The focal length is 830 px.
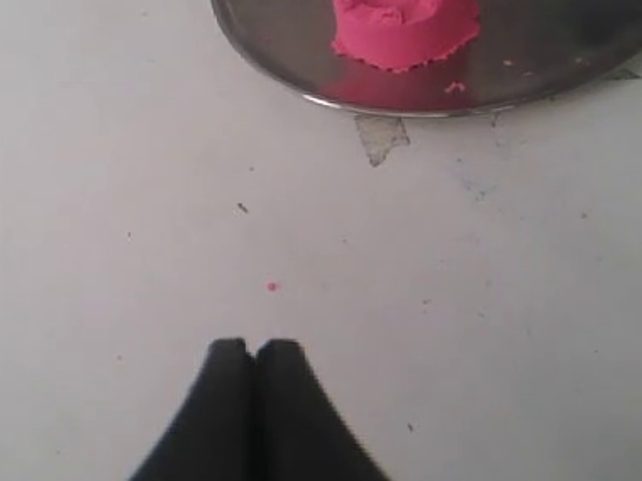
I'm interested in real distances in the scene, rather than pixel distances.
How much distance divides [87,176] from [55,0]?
0.146m

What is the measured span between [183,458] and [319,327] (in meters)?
0.260

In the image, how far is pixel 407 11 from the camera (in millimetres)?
391

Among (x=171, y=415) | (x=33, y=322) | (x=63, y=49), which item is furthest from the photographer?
(x=63, y=49)

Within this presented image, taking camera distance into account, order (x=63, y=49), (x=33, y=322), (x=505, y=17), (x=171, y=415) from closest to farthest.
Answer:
(x=171, y=415)
(x=33, y=322)
(x=505, y=17)
(x=63, y=49)

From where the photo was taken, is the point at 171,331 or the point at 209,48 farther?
the point at 209,48

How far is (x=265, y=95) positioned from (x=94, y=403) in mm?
172

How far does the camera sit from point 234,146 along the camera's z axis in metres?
0.403

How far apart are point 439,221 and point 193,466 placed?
0.287 meters

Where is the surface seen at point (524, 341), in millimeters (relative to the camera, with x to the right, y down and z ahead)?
(76, 37, 328)

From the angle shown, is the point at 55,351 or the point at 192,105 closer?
the point at 55,351

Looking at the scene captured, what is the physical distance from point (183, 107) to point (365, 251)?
0.131m

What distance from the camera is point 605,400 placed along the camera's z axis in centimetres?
31.0

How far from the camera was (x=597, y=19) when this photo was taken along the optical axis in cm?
40.1

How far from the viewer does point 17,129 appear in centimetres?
43.5

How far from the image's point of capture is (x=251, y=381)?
4.03 inches

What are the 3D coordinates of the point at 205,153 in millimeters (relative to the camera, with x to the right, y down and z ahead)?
(-56, -43, 404)

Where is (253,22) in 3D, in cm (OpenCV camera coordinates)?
(-3.6, -11.6, 43.7)

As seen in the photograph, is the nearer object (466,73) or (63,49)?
(466,73)

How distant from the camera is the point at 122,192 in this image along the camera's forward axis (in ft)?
1.313

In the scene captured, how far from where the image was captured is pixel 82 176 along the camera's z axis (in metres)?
0.410

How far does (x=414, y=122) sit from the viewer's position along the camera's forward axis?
1.287 ft

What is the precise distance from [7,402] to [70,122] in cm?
15.4
